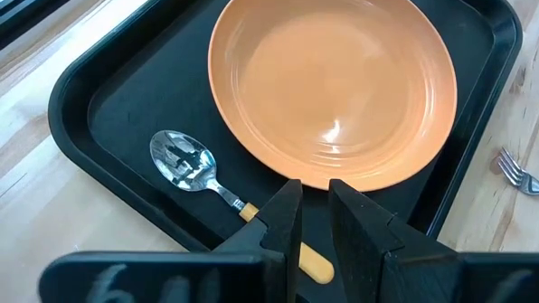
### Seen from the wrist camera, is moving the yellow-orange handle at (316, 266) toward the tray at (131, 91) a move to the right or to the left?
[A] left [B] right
A

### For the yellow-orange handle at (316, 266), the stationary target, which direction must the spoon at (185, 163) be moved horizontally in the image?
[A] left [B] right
B

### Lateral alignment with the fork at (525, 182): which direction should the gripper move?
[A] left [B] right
B

